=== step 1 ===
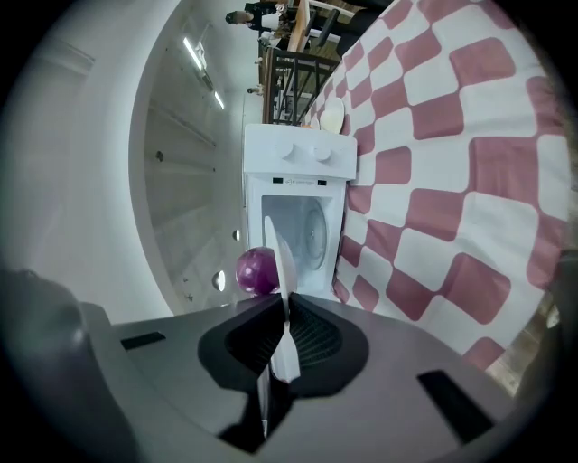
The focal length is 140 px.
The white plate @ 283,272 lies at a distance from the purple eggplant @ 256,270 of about 0.023 metres.
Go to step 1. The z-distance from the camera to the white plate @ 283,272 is 0.104 metres.
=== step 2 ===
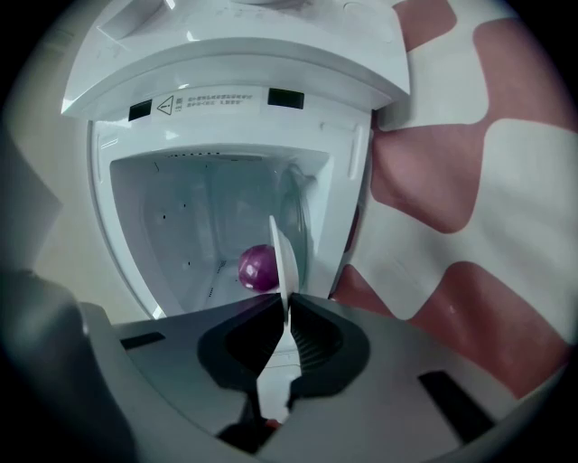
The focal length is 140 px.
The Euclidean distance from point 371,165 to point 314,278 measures 0.121 metres.
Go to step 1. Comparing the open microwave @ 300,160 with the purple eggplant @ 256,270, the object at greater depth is the open microwave.
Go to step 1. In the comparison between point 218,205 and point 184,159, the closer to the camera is point 184,159.
